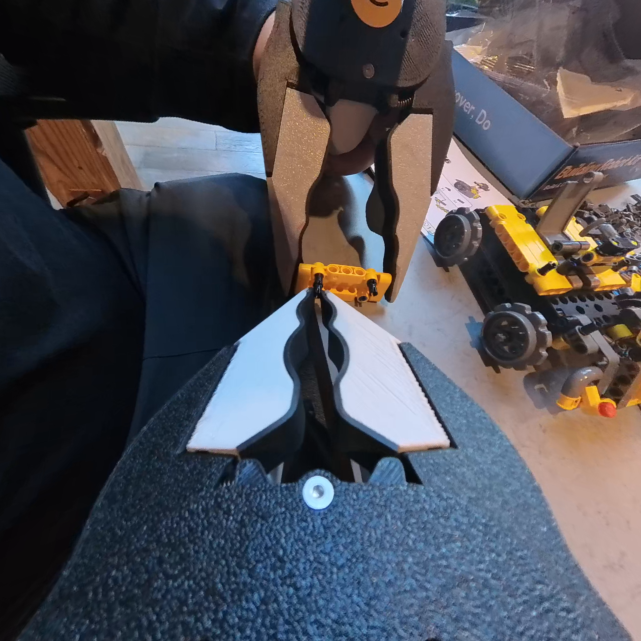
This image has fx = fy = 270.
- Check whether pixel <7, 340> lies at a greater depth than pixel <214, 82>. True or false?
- false
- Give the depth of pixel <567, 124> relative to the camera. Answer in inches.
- about 9.4in
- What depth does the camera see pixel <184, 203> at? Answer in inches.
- about 11.4in
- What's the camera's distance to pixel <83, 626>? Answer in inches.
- about 1.5in
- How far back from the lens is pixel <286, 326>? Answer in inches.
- about 4.2in
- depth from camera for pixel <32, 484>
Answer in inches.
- about 4.9in
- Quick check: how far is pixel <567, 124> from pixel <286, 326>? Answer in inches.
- about 12.7in
